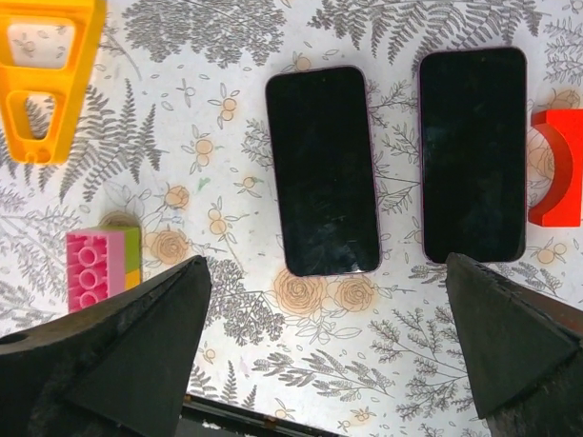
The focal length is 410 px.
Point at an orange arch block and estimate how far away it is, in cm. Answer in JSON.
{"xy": [559, 125], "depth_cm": 25.8}
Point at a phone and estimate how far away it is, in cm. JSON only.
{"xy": [315, 99], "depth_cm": 28.6}
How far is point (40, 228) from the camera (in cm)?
32.7
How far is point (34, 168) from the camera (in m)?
0.322
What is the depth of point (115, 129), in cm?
31.2
